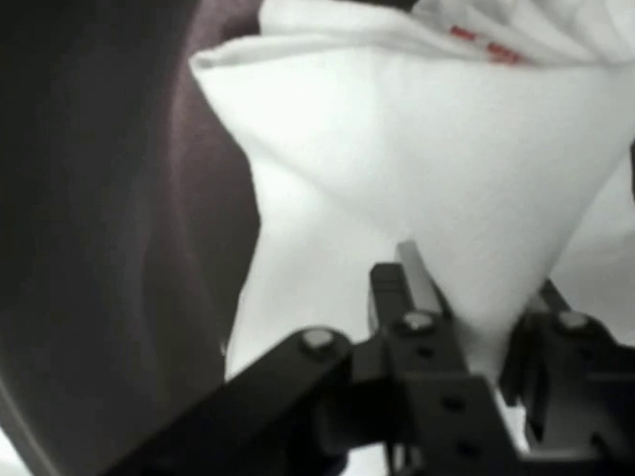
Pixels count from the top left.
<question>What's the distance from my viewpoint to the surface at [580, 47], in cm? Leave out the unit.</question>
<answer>14.0</answer>
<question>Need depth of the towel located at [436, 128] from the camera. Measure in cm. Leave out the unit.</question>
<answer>13.8</answer>
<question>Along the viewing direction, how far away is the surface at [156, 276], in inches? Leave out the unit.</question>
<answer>8.0</answer>
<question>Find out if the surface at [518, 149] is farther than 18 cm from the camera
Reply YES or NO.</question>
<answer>NO</answer>
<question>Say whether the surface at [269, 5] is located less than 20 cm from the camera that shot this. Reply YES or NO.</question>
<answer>YES</answer>
